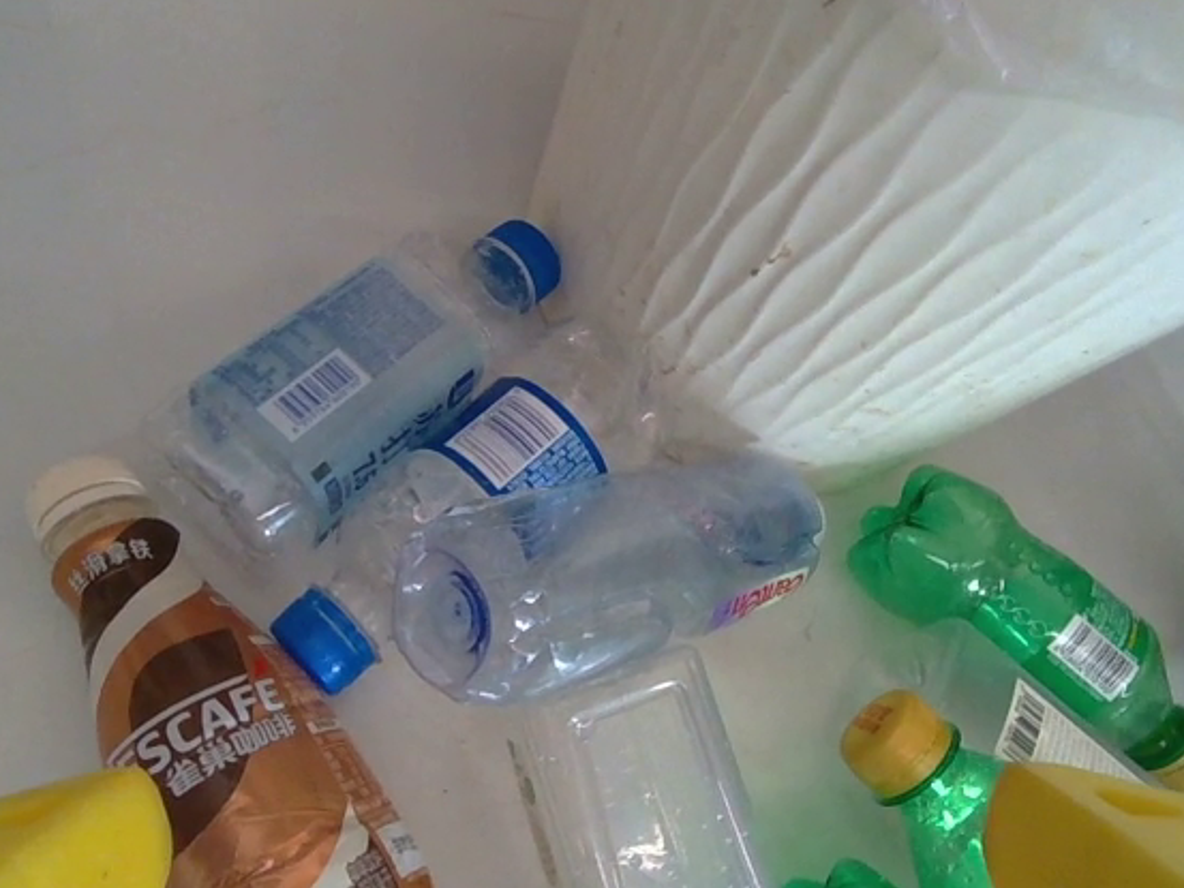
<question>If you guide a person sharing the camera's view toward the brown Nescafe bottle at (298,867) by clock directions, with 12 straight ahead, is it closer to 3 o'clock or 9 o'clock?
a: 9 o'clock
b: 3 o'clock</question>
<answer>a</answer>
<question>Starting at the middle of the photo, does the path to the brown Nescafe bottle at (298,867) head towards or away from the right border?
a: away from
b: towards</question>
<answer>a</answer>
